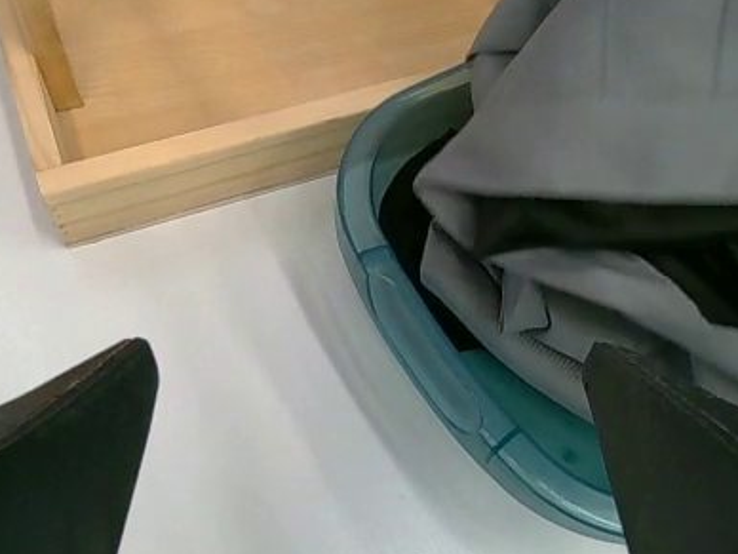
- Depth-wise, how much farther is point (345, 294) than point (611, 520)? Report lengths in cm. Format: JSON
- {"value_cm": 13.1}
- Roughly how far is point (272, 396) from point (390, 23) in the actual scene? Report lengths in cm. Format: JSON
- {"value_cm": 28.0}
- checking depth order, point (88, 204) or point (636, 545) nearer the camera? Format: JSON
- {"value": "point (636, 545)"}
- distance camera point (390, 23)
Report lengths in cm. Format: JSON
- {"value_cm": 51.4}
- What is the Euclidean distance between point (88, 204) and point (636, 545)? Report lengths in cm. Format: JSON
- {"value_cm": 33.6}
